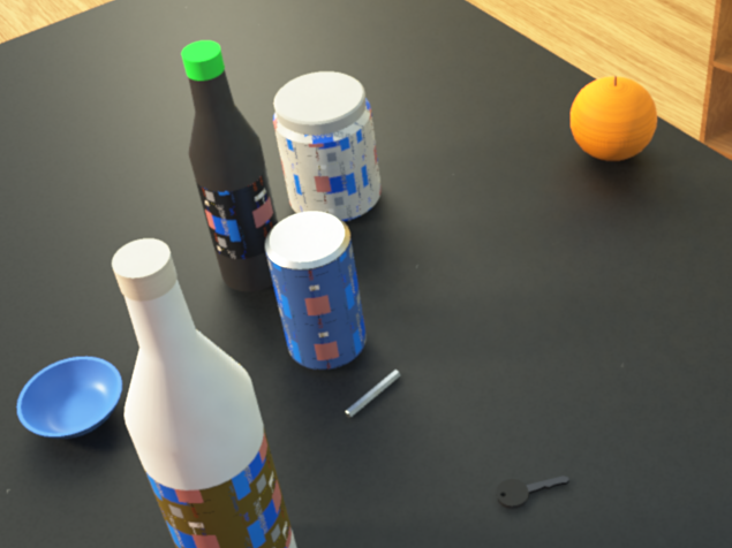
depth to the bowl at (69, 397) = 36.3in
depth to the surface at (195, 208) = 43.0in
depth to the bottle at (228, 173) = 35.7in
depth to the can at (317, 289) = 33.5in
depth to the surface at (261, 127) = 46.6in
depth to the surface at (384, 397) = 35.0in
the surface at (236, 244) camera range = 37.8in
